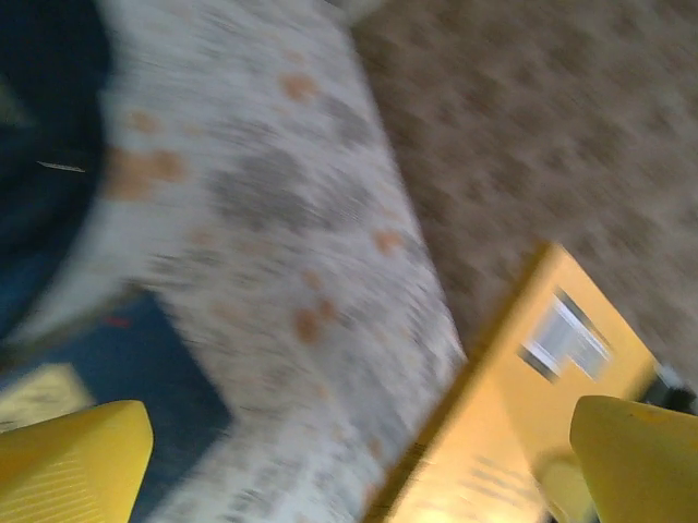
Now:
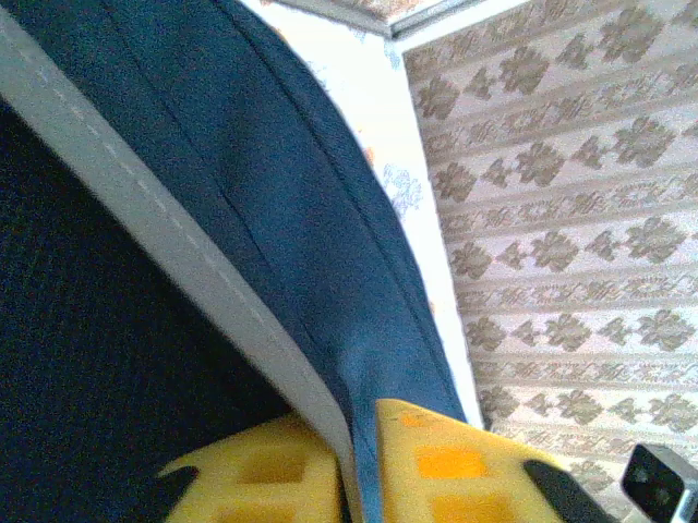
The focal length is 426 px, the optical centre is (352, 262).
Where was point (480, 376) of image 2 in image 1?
[464, 325]
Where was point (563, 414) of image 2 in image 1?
hidden
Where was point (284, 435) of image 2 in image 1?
on the gripper
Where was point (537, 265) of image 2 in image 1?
[496, 193]
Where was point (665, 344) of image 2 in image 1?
[635, 246]
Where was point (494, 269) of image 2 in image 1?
[458, 208]
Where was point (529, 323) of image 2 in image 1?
[500, 255]
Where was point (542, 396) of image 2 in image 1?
hidden
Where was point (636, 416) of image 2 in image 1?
hidden
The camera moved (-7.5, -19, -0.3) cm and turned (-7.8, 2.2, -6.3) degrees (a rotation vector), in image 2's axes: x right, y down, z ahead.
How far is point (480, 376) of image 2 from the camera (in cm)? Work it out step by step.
In image 1: (464, 325)
Lens distortion: small
With the camera's turn undone = (464, 325) rotated by (7.8, -2.2, 6.3) degrees = (441, 277)
Parallax in y = 277 - 376 = -99 px
Pixels from centre = 277 - 262 = 15 px
Depth = (focal length * move down - pixels from centre * move ahead) / parallax = (426 * (-19) - 15 * (-0.3)) / (-99) = (-8094 - (-4.5)) / (-99) = -8089.5 / (-99) = 81.7 cm
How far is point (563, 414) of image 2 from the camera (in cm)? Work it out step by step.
In image 1: hidden, so can't triangulate
Depth ~ 74.9 cm
